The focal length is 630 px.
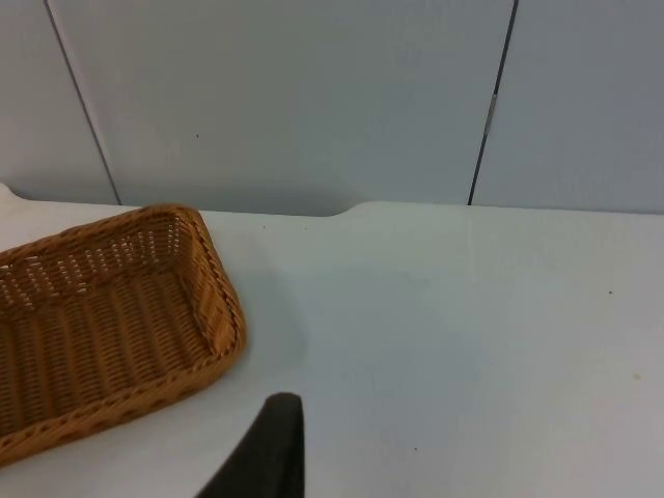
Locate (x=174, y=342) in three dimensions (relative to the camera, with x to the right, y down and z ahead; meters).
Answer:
(-0.139, 0.068, 0.566)

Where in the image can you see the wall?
(311, 94)

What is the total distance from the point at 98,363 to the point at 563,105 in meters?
0.477

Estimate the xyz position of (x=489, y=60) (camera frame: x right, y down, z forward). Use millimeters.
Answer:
(138, -180, 553)

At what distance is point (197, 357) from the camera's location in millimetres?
556

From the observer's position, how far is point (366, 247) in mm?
654

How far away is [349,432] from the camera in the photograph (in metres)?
0.516

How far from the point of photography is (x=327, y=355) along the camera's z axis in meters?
0.565

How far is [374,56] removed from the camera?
56.1 cm

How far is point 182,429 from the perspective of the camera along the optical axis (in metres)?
0.519

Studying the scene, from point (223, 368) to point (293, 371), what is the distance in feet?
0.263

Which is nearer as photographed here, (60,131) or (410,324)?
(410,324)

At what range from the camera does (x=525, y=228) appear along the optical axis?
67.1cm

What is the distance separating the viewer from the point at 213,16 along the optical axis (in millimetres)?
547

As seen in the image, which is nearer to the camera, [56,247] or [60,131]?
[56,247]

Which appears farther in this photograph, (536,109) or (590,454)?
(536,109)

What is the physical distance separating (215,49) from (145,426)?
13.18 inches

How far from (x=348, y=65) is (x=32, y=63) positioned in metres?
0.300

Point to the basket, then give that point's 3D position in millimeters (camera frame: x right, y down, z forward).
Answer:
[104,311], at (-210, 42, 589)
